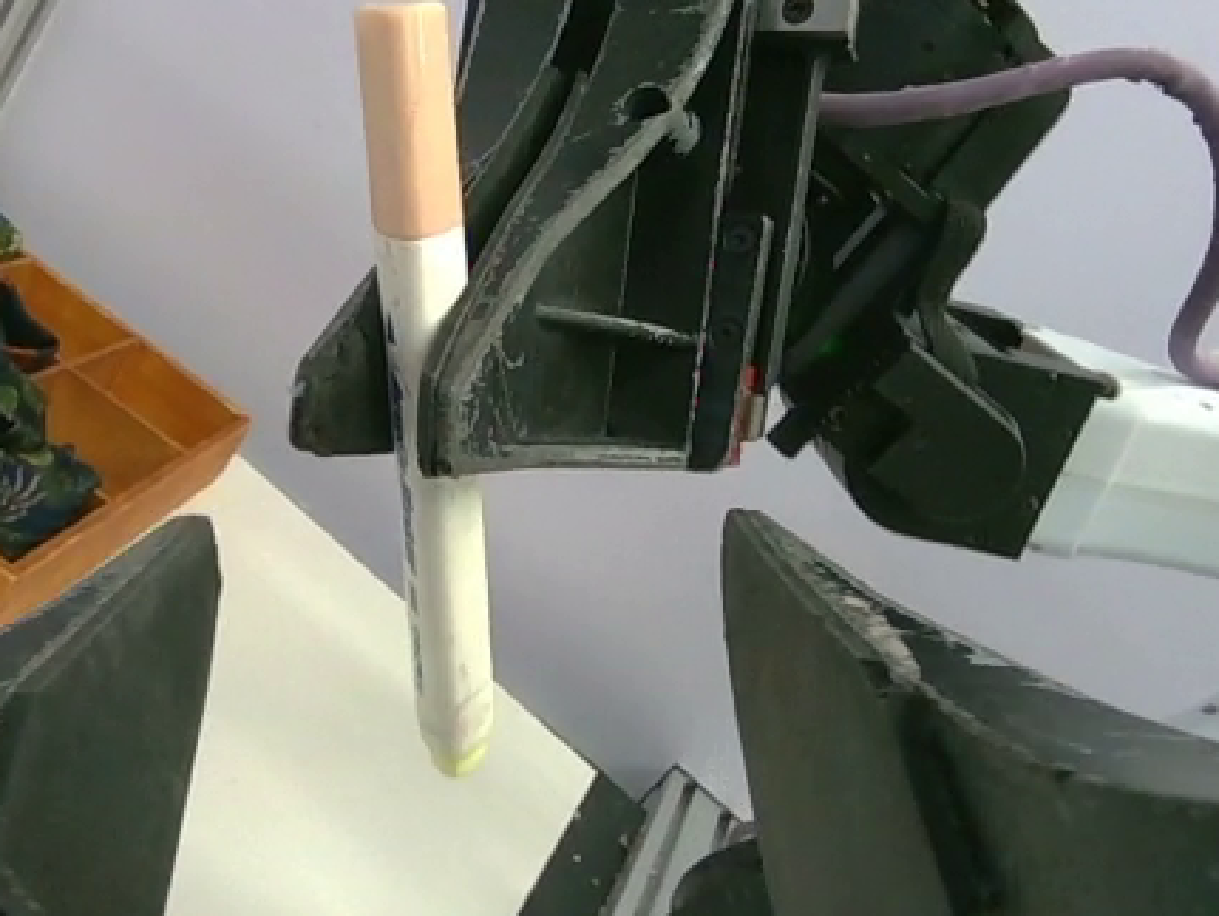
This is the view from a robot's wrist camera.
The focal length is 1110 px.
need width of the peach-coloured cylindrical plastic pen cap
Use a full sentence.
The real-world width of the peach-coloured cylindrical plastic pen cap is close to 1.2 centimeters.
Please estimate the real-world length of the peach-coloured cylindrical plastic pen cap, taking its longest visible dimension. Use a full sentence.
Based on the photo, the length of the peach-coloured cylindrical plastic pen cap is estimated at 3.0 centimeters.
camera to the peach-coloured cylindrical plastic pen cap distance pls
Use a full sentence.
The camera sees the peach-coloured cylindrical plastic pen cap at a depth of 14.0 centimeters.
